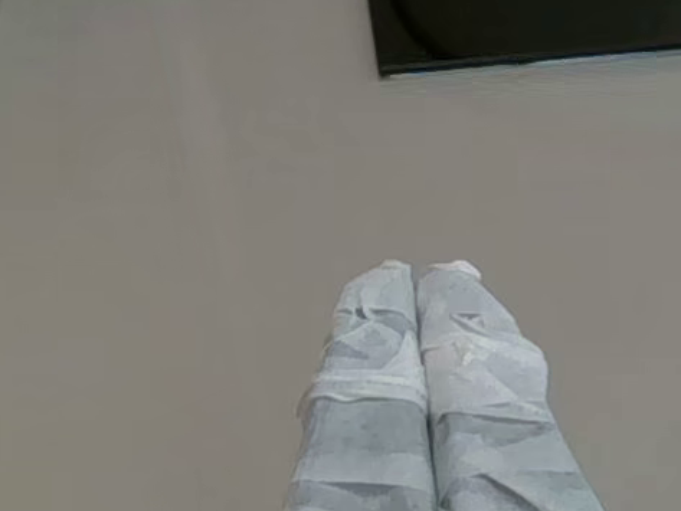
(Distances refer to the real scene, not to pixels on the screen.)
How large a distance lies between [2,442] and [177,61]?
0.195m

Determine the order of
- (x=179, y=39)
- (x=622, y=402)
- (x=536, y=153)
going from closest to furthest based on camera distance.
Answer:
(x=622, y=402)
(x=536, y=153)
(x=179, y=39)

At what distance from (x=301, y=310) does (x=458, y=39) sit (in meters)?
0.154

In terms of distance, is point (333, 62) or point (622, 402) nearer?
point (622, 402)

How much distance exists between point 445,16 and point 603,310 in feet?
0.555

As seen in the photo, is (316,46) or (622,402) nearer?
(622,402)

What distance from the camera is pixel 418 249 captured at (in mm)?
330

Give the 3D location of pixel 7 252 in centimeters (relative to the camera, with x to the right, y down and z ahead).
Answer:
(-12.2, -0.1, 34.5)

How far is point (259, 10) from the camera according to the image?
1.437 ft

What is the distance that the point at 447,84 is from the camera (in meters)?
0.391

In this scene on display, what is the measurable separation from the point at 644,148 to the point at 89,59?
0.238 meters

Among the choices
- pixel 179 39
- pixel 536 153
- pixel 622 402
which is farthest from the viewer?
pixel 179 39

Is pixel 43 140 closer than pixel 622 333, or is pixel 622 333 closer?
pixel 622 333

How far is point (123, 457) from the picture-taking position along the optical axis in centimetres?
28.1

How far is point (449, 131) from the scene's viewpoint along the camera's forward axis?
371 mm

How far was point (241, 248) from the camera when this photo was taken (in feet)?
1.104

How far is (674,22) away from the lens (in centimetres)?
40.4

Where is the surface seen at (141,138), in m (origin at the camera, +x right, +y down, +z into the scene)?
(-0.080, -0.046, 0.382)

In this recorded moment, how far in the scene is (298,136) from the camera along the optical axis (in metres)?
0.376

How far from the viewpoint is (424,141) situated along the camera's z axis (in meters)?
0.368

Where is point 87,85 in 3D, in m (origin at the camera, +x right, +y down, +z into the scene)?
(-0.109, -0.072, 0.411)

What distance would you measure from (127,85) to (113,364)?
0.149 metres
